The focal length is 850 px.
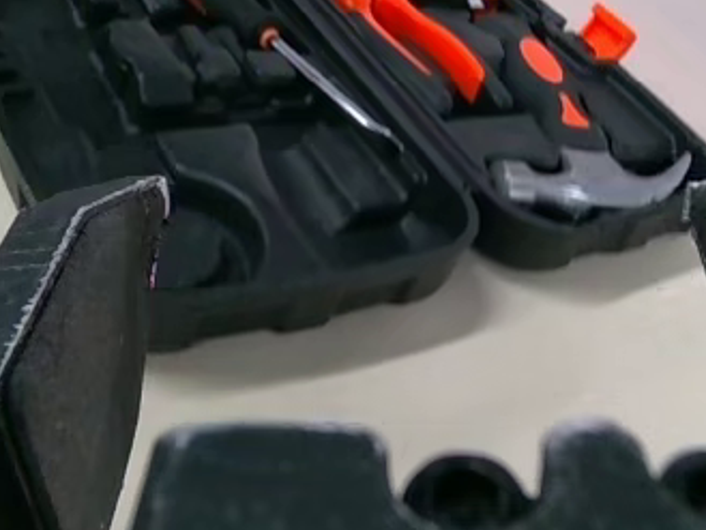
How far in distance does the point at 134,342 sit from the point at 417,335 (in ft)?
0.654

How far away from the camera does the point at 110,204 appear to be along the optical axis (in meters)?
0.085

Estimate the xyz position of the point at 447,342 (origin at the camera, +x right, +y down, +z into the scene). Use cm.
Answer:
(3.2, 2.5, 28.6)

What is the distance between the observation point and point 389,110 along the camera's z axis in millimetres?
329

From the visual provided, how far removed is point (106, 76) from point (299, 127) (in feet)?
0.248

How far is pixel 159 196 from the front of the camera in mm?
100

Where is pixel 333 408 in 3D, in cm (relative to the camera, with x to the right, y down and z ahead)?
(-0.5, 4.1, 25.4)

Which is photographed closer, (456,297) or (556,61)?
(456,297)

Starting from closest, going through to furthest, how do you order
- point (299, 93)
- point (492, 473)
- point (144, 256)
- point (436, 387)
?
point (492, 473), point (144, 256), point (436, 387), point (299, 93)

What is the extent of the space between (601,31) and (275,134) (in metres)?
0.215

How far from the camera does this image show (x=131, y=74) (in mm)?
309

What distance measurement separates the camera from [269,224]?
27.2 cm

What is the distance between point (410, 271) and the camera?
267 millimetres

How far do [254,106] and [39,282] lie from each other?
0.881 ft

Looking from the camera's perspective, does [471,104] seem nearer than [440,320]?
No

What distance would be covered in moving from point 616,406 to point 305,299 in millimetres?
112

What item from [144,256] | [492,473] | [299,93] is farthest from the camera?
[299,93]

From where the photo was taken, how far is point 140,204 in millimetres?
93

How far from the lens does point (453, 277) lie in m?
0.309

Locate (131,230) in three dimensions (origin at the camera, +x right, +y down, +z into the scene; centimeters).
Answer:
(-2.3, -0.4, 9.0)

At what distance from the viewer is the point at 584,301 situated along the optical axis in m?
0.322
